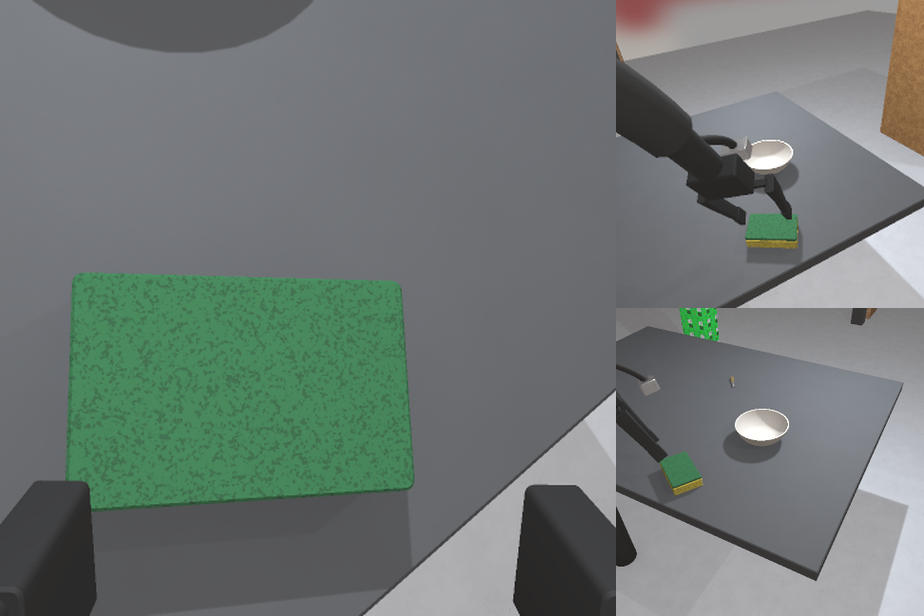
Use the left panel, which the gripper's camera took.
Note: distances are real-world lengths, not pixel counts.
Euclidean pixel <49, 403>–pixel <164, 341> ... 1.8 in
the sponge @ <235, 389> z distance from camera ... 7.1 in
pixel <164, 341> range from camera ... 7.0 in
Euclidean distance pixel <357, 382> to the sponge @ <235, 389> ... 1.5 in
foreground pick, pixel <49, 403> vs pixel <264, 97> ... pixel <49, 403>
